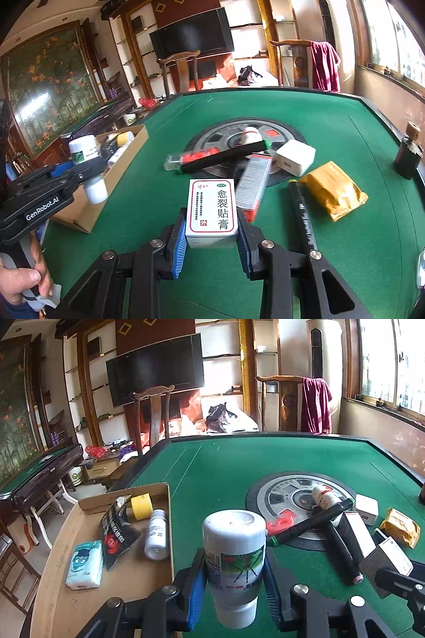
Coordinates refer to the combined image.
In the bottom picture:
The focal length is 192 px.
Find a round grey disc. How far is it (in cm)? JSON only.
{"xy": [282, 496], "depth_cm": 34.1}
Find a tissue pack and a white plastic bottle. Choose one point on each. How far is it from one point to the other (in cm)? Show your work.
Tissue pack: pixel (83, 564), depth ≈ 18.8 cm
White plastic bottle: pixel (233, 561), depth ≈ 8.9 cm
Gap across the image ≈ 21.2 cm
Depth gap = 18.8 - 8.9 = 9.9 cm
Distance = sqrt(gap across the image^2 + depth gap^2) = sqrt(21.2^2 + 9.9^2) = 23.4 cm
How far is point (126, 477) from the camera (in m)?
0.46
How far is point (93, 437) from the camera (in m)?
2.08
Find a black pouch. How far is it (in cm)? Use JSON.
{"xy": [117, 533], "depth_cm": 22.1}
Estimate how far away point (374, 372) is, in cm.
117.1
